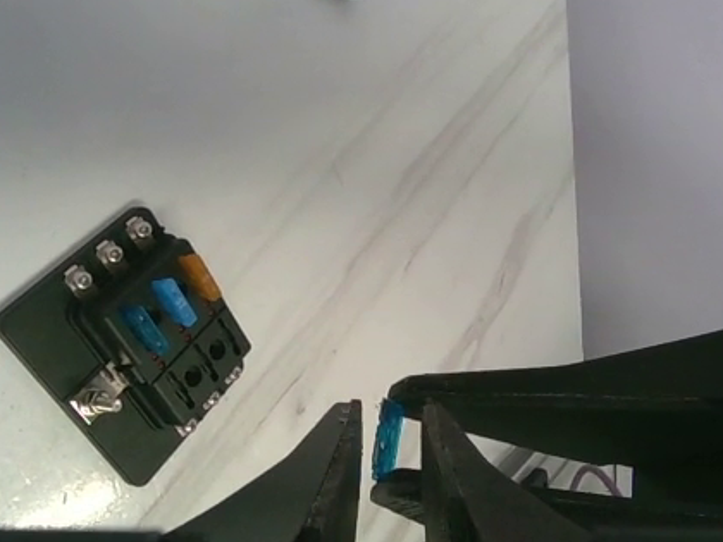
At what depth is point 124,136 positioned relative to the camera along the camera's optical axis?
0.26m

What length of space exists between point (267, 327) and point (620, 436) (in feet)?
0.64

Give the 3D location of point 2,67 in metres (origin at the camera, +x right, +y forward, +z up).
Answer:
(-0.113, 0.223, 0.064)

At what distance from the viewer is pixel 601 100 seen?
2.066ft

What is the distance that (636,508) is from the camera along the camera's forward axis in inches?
5.11

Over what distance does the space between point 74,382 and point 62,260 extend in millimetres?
43

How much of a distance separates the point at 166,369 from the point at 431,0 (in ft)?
0.97

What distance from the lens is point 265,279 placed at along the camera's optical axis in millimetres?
317

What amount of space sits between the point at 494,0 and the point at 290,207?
269mm

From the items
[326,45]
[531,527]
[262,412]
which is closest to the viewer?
[531,527]

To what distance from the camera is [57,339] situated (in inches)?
9.12

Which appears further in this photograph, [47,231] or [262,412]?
[262,412]

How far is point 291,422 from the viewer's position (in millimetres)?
332

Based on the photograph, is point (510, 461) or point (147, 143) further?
point (510, 461)

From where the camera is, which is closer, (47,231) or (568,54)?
(47,231)

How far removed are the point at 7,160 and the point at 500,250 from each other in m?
0.36

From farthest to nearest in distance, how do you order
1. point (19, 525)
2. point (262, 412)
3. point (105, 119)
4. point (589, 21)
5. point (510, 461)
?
point (589, 21), point (510, 461), point (262, 412), point (105, 119), point (19, 525)

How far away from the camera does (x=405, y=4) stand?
40.5 centimetres

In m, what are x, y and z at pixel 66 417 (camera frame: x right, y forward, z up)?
(-0.104, 0.238, -0.052)

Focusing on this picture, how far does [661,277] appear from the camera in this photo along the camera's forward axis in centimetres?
64.3

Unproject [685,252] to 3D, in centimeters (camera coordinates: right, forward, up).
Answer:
(30.6, 62.4, 1.8)

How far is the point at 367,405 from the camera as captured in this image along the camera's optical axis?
1.254 feet

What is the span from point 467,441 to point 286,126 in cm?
24.0
